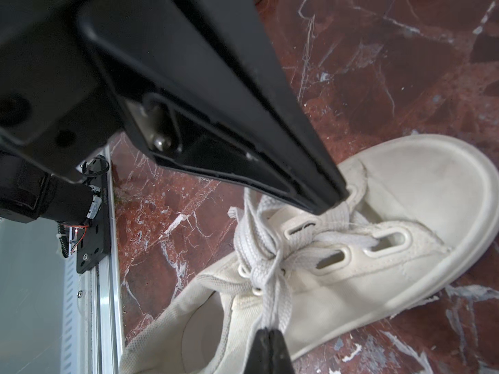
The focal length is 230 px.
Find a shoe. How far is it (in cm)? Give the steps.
Pixel: (313, 276)
Edges: (123, 353), (493, 164)
Size in the image = √((493 − 123)² + (353 − 164)²) = 415 px
Physical size ≈ 22.8 cm
Distance from the camera = focal length × physical size / size in the image = 230 × 22.8 / 415 = 12.6 cm
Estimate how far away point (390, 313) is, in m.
0.129
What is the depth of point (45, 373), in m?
0.330
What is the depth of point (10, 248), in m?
0.549
